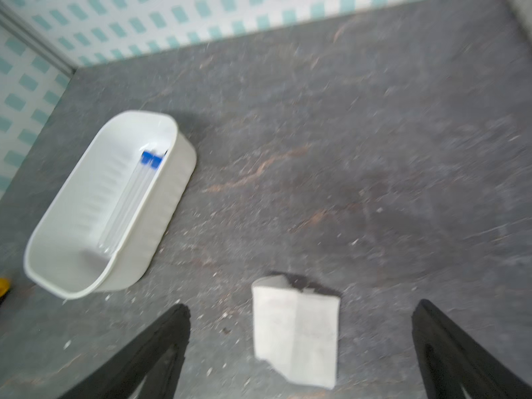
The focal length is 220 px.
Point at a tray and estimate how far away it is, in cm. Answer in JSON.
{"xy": [163, 208], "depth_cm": 31.9}
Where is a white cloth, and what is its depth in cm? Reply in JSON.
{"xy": [296, 336], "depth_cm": 24.7}
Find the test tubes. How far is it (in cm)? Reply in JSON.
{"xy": [131, 197], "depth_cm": 37.5}
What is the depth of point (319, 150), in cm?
32.9
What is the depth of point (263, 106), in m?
0.39
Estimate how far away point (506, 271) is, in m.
0.23
